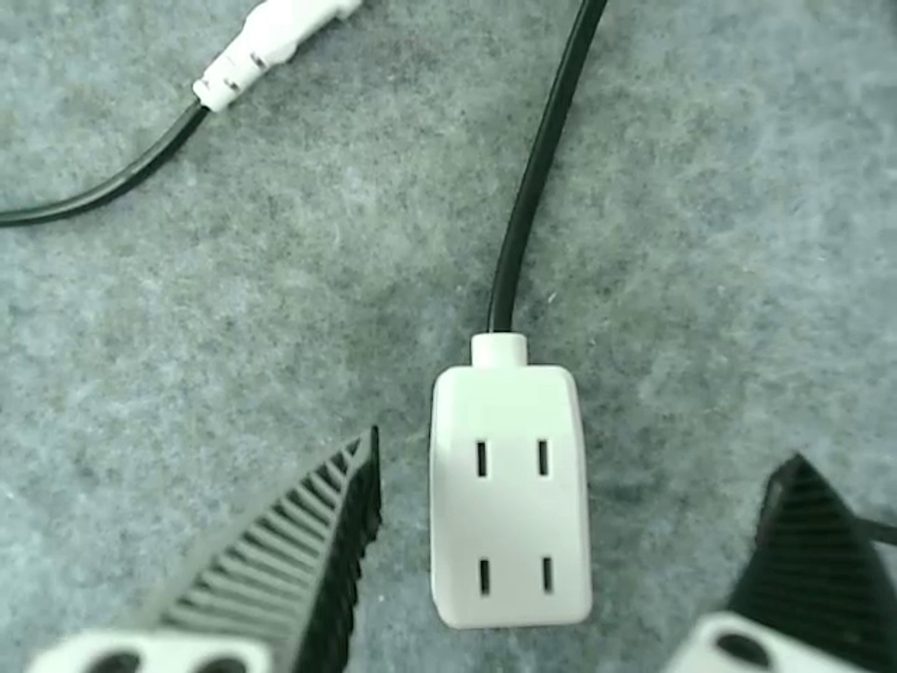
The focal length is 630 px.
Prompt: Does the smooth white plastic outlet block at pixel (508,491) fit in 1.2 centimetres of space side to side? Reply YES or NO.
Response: NO

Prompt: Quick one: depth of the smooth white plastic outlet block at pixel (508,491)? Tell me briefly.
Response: Its depth is about 11 centimetres.

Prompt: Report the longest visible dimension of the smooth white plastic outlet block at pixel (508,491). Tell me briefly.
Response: About 5 centimetres, I think.

